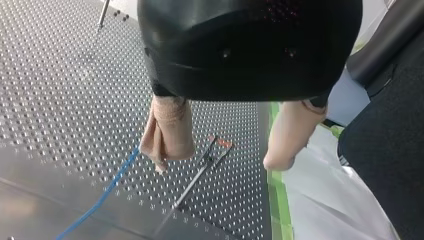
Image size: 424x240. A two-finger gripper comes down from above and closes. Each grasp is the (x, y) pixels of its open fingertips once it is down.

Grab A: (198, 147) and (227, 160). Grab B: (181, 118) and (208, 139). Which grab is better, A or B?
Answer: A

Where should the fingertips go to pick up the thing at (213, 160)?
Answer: [[198, 143], [228, 164]]

